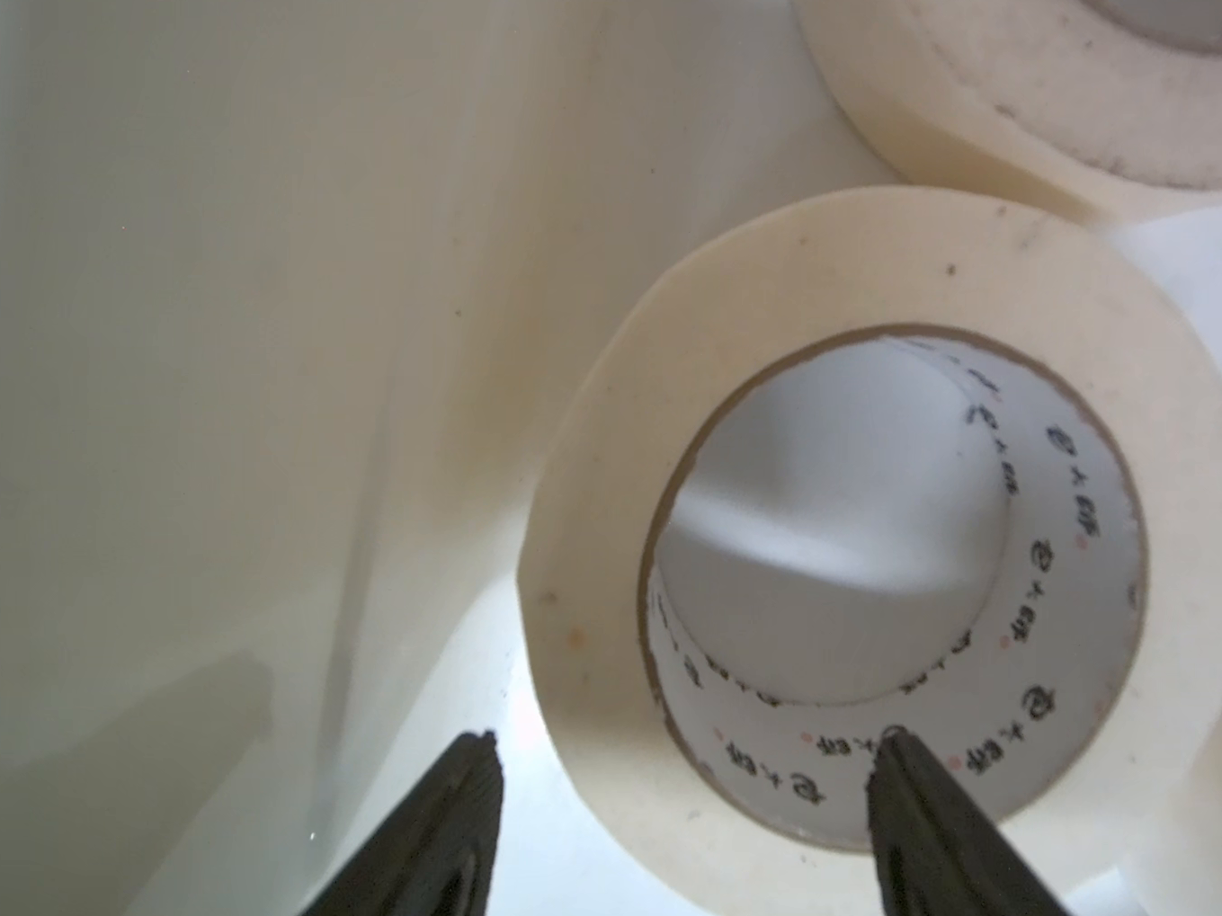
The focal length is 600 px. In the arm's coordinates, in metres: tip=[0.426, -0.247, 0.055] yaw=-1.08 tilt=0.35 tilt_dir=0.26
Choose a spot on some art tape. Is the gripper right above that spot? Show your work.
Art tape: at (1080, 540)
Spot straight below the gripper: (689, 763)
Offset right in the picture ≈ 0.070 m
Offset up in the picture ≈ 0.029 m
Picture right, in the arm's axes = (cos(yaw), sin(yaw)) = (cos(-1.08), sin(-1.08)) = (0.471, -0.882)
Picture up, in the arm's axes = (-sin(yaw), cos(yaw)) = (0.882, 0.471)
Move = offset right × picture right + offset up × picture up = 0.070 × (0.471, -0.882) + 0.029 × (0.882, 0.471) = (0.059, -0.048) m
Goal = tip + move = (0.426, -0.247) + (0.059, -0.048) = (0.485, -0.295) m
Length of the move = √(0.059² + (-0.048)²) = 0.076 m
Lined up (within 0.02 m)? 0.076 ≥ 0.02, so no
